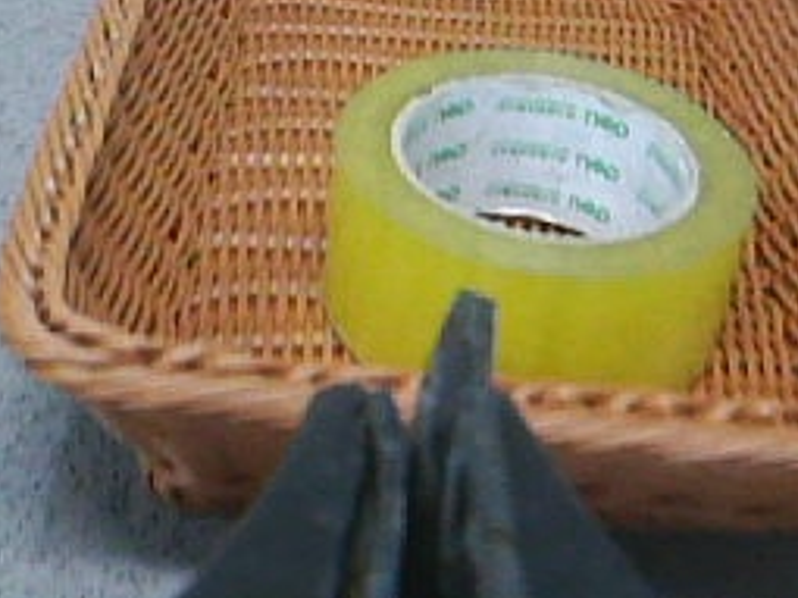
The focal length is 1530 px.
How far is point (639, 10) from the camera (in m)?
0.59
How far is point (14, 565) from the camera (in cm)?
34.8
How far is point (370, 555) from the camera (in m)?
0.10
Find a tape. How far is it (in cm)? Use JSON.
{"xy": [561, 186], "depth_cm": 44.2}
